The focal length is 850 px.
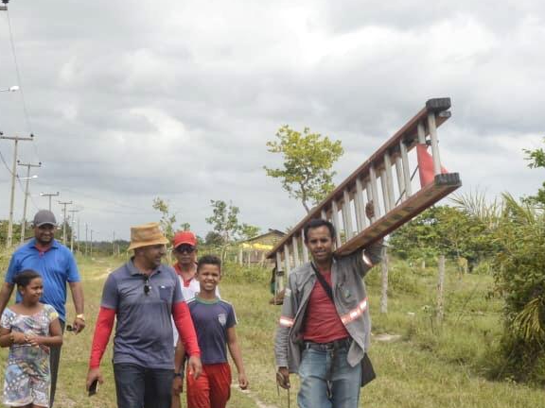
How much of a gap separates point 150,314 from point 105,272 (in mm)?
43170

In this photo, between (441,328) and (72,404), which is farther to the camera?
(441,328)

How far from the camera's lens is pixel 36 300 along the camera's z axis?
6200 millimetres

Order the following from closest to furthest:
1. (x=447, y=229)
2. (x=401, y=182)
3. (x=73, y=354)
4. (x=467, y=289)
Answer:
(x=401, y=182) → (x=73, y=354) → (x=447, y=229) → (x=467, y=289)

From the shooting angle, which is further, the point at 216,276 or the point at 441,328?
the point at 441,328

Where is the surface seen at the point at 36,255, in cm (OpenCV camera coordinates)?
(-198, 43, 702)

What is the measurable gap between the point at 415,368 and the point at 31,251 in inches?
261

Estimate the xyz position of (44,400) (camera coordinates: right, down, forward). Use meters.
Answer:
(-1.66, 1.44, 6.07)

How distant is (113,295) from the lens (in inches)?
227

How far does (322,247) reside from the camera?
19.4ft

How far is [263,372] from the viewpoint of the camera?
37.1ft

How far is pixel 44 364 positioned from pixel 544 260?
7353 mm

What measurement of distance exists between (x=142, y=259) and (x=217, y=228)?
39.9 m

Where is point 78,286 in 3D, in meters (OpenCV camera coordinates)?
(-1.67, 0.71, 7.22)

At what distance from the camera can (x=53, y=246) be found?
7.16 metres

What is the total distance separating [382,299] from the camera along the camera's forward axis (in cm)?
1981

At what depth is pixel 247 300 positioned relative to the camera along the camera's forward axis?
2316 centimetres

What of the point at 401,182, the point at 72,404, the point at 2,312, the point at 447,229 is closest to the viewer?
the point at 401,182

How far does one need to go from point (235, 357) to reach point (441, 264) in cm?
1094

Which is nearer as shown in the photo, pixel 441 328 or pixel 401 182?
pixel 401 182

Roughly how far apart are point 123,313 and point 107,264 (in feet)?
193

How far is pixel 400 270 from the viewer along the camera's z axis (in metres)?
34.0

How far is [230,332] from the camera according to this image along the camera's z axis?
21.7ft
